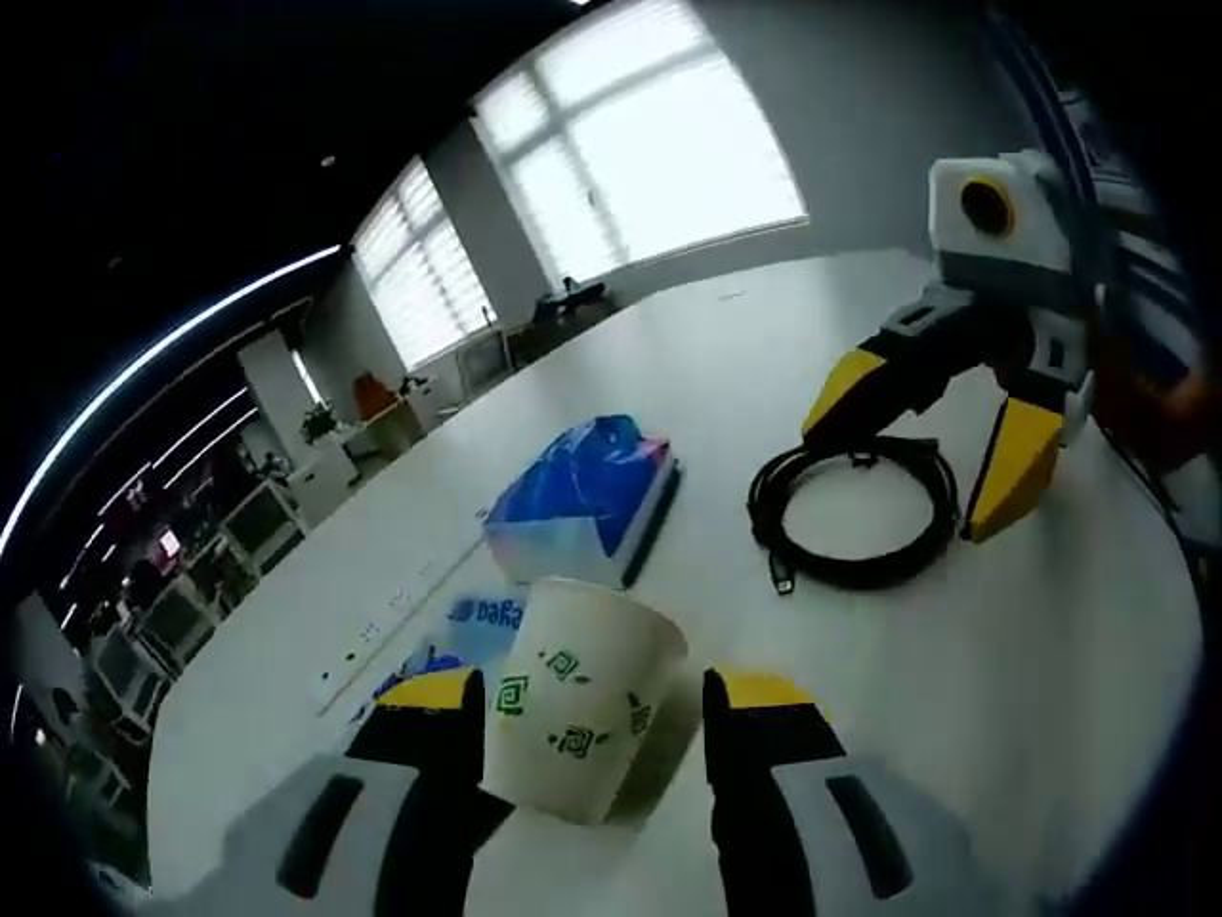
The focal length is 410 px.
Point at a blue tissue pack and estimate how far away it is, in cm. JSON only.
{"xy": [583, 503], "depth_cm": 24.5}
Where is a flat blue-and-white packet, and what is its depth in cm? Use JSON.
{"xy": [478, 621], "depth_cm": 22.6}
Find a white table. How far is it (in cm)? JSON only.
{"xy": [764, 363], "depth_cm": 45.8}
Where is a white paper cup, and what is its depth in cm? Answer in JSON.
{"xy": [573, 703], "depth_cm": 11.8}
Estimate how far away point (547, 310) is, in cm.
226.1
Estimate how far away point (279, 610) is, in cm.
43.1
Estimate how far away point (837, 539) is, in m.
0.200
